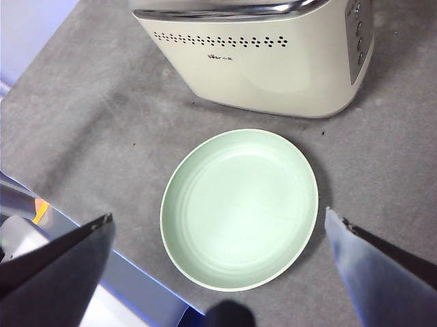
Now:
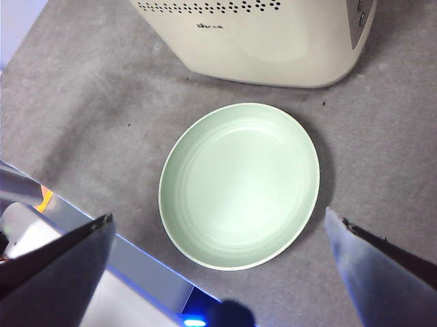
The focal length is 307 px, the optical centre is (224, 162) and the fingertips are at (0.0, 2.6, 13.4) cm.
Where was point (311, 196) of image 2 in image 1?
[309, 221]
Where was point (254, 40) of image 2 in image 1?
[260, 72]
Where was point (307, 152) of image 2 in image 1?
[307, 179]
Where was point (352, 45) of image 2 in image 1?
[351, 81]
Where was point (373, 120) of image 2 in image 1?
[369, 151]
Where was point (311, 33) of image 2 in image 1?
[314, 69]
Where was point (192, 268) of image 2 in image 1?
[190, 289]
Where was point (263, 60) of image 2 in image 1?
[267, 91]
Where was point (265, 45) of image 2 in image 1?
[270, 77]
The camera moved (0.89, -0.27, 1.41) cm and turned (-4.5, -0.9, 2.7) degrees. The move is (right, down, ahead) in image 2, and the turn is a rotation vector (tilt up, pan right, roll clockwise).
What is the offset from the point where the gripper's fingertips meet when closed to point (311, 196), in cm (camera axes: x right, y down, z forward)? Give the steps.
Match in image 1: (309, 221)
Lens distortion: small
Without the rotation = (309, 221) rotated by (4.5, 0.9, -2.7) degrees = (315, 192)
Shift in x = 315 − 311 = 4 px, too small to triangulate
Depth by eye ≈ 32.0 cm
Right of the camera = (x − centre x) × depth ÷ focal length = (311 − 224) × 32.0 ÷ 307 = 9.1 cm
Down from the camera = (y − centre y) × depth ÷ focal length = (196 − 162) × 32.0 ÷ 307 = 3.5 cm
From the fingertips = (right, down, depth) − fingertips = (9.1, 3.5, 32.0) − (0.0, 2.6, 13.4) = (9.1, 0.9, 18.6) cm
Between the fingers? no
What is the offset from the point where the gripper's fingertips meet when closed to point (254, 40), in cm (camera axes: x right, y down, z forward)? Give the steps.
Match in image 1: (260, 72)
Lens distortion: small
Without the rotation = (260, 72) rotated by (4.5, 0.9, -2.7) degrees = (261, 43)
Shift in x = 261 − 254 = 7 px, too small to triangulate
Depth by eye ≈ 31.2 cm
Right of the camera = (x − centre x) × depth ÷ focal length = (254 − 224) × 31.2 ÷ 307 = 3.0 cm
Down from the camera = (y − centre y) × depth ÷ focal length = (40 − 162) × 31.2 ÷ 307 = -12.4 cm
From the fingertips = (right, down, depth) − fingertips = (3.0, -12.4, 31.2) − (0.0, 2.6, 13.4) = (3.0, -15.0, 17.8) cm
Between the fingers? no
